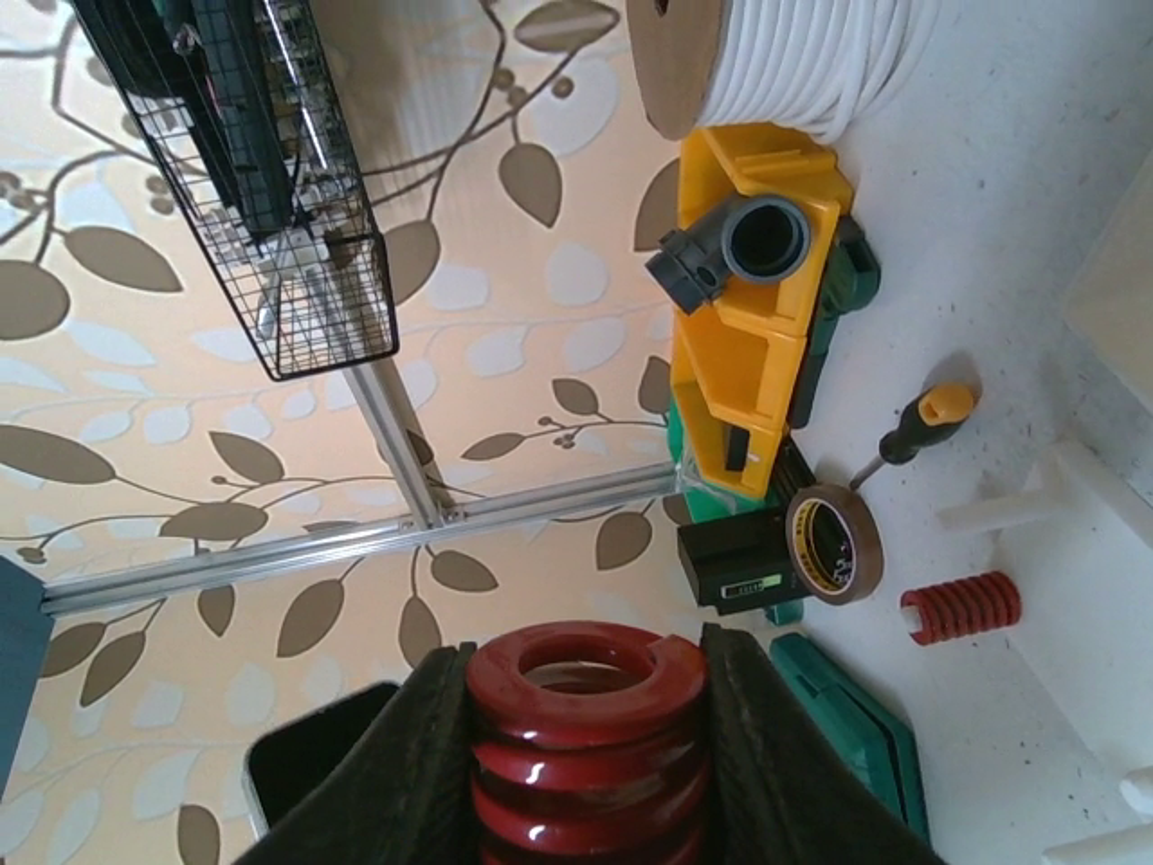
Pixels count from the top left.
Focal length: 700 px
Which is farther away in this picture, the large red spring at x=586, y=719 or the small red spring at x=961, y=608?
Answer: the small red spring
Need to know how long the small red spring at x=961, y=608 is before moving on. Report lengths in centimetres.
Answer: 5.4 cm
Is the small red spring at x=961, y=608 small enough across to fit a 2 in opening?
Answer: yes
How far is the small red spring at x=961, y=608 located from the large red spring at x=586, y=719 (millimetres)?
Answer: 354 mm
